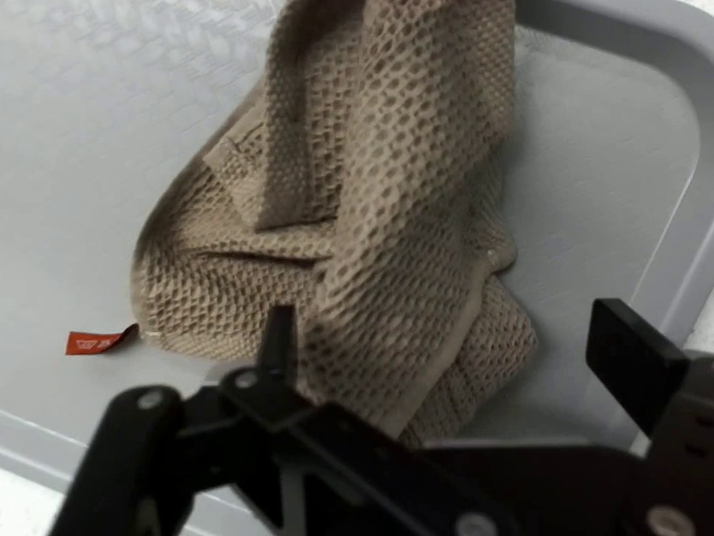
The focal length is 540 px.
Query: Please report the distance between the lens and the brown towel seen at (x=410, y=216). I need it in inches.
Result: 6.8 inches
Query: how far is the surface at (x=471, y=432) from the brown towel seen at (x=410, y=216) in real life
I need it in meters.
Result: 0.136 meters
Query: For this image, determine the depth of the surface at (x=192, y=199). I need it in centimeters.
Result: 23.8 centimeters
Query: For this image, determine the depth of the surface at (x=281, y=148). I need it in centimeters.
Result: 21.2 centimeters
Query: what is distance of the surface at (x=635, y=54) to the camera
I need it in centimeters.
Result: 21.9 centimeters
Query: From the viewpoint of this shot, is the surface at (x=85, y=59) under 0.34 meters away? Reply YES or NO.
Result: YES
